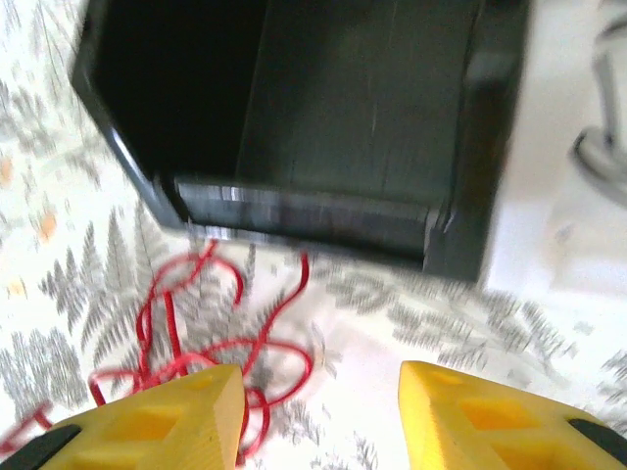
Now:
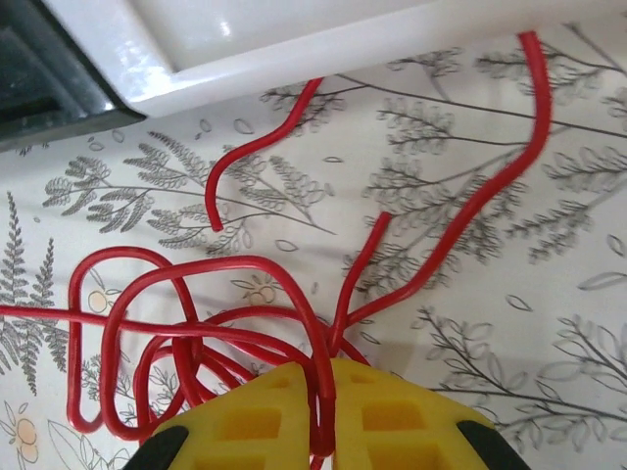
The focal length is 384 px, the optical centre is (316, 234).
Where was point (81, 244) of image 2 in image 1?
[313, 306]
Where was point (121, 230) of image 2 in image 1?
[358, 310]
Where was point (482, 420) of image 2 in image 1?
on the gripper
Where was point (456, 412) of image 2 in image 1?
on the gripper
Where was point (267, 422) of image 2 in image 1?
on the gripper
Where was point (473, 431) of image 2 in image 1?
on the gripper
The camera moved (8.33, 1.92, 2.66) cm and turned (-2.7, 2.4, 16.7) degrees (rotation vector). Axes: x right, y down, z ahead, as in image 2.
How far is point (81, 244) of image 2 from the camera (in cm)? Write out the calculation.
Match in image 1: (313, 306)
Lens distortion: small
With the camera's turn undone = (313, 306) rotated by (2.7, -2.4, -16.7) degrees = (315, 288)
Parallax in x = 315 - 81 = 234 px
Pixels from centre = 315 - 316 = -1 px
Depth = (focal length · move right - pixels from centre · move ahead) / parallax = (384 · 8.33 - (-1) · 2.66) / 234 = (3198.72 - (-2.66)) / 234 = 3201.38 / 234 = 13.7 cm
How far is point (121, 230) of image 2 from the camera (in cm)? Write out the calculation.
Match in image 1: (358, 310)
Lens distortion: small
With the camera's turn undone = (358, 310) rotated by (2.7, -2.4, -16.7) degrees = (359, 279)
Parallax in x = 359 - 121 = 238 px
Pixels from centre = 359 - 316 = 43 px
Depth = (focal length · move right - pixels from centre · move ahead) / parallax = (384 · 8.33 - 43 · 2.66) / 238 = (3198.72 - 114.38) / 238 = 3084.34 / 238 = 13.0 cm
